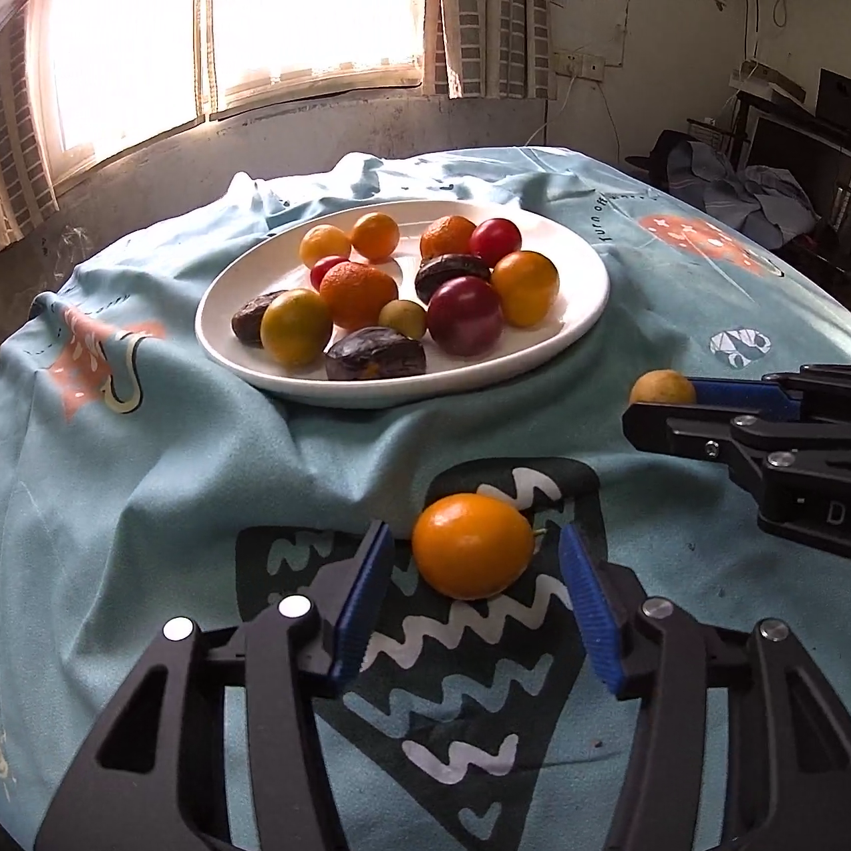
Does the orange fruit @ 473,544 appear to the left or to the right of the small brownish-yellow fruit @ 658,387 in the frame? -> left
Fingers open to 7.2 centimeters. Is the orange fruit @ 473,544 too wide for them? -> no
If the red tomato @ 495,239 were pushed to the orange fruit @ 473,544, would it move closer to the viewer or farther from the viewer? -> closer
